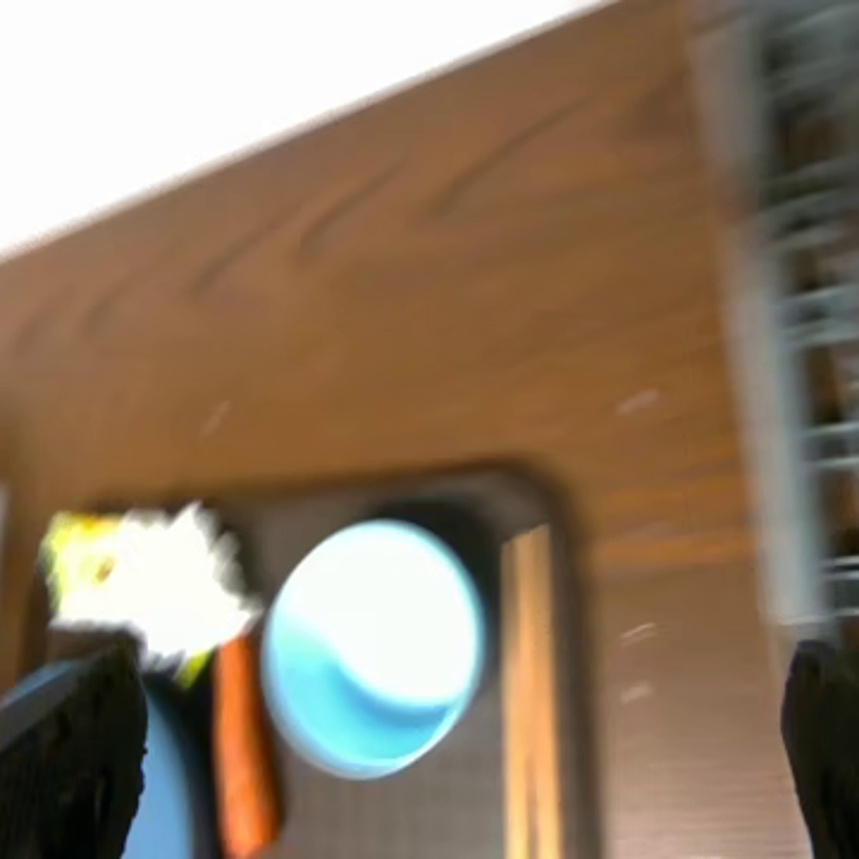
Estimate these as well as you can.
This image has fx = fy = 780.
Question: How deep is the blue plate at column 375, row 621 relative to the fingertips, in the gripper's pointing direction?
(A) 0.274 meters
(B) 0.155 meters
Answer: (A) 0.274 meters

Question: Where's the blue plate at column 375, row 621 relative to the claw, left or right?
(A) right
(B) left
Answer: (B) left

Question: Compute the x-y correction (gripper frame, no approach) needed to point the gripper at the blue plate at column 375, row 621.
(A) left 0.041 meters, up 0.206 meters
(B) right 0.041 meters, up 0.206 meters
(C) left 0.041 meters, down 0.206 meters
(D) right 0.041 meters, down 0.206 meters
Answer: (C) left 0.041 meters, down 0.206 meters

